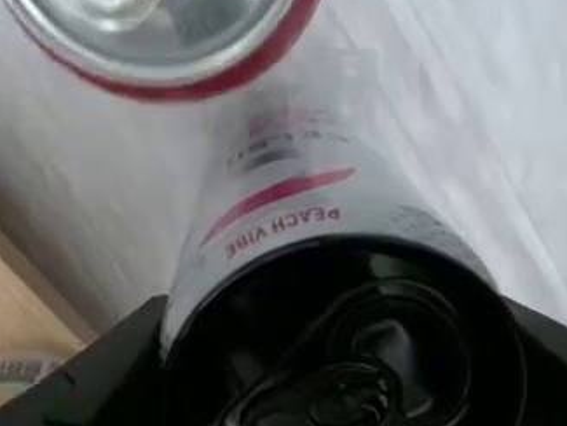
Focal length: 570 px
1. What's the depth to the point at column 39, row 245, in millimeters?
234 mm
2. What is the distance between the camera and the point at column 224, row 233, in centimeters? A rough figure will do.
9 cm
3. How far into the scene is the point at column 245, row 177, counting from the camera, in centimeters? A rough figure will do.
11 cm
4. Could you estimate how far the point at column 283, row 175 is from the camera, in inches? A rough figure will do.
4 in
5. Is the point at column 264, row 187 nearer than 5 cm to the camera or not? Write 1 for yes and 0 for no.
0
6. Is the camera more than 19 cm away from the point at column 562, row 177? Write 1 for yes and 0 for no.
1
